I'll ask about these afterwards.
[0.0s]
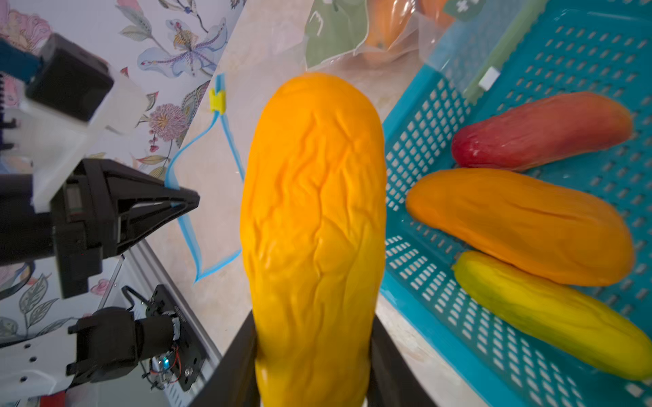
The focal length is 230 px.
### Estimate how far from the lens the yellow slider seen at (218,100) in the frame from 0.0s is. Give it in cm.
52.7 centimetres

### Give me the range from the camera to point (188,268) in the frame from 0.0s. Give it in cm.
45.4 centimetres

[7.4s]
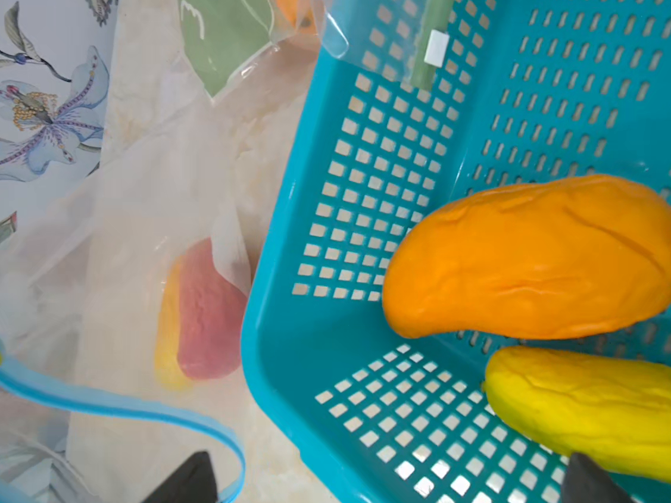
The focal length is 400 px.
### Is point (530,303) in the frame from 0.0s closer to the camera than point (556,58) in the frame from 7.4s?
Yes

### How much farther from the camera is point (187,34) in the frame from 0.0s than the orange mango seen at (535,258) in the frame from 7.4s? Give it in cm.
39.9 centimetres

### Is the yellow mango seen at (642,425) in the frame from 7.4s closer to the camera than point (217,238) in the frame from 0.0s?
Yes

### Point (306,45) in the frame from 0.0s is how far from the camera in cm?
30.3 centimetres

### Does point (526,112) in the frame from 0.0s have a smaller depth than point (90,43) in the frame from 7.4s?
Yes

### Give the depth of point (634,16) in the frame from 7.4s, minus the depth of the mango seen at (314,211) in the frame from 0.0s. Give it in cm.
12.4 centimetres

